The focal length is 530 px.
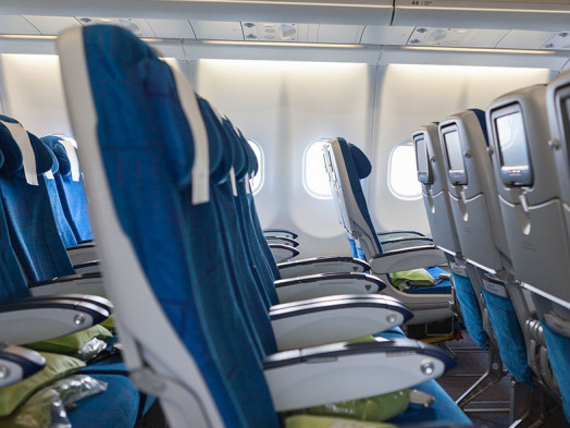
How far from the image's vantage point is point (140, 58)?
1.01 metres

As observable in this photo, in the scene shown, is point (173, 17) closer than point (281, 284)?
No

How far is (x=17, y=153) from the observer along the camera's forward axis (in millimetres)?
2315

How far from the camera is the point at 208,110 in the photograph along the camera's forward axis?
1392 millimetres

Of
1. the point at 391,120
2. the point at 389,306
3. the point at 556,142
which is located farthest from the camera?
the point at 391,120

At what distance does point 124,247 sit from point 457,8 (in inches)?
190

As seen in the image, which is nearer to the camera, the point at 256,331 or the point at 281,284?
the point at 256,331

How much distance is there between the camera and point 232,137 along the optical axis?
5.40 ft

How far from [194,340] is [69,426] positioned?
2.67 ft

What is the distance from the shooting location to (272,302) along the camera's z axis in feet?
8.46

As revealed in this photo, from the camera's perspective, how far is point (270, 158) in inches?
292

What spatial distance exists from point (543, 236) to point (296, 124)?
5825mm

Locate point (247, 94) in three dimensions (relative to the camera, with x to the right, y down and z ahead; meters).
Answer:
(-0.50, -1.63, 7.29)

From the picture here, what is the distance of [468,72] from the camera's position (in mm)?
7427

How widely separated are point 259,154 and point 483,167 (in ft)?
17.4

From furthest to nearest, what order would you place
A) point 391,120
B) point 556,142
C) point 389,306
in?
point 391,120, point 389,306, point 556,142

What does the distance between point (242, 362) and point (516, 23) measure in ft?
16.4

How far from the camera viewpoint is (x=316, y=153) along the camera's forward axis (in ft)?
24.7

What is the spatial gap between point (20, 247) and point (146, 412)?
92 centimetres

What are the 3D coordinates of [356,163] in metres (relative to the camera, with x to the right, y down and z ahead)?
(0.58, -0.40, 4.24)

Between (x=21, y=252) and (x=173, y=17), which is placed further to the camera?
(x=173, y=17)

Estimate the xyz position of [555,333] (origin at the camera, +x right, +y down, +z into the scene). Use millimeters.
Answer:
(963, 426, 1827)

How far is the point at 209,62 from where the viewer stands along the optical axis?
7.21 m
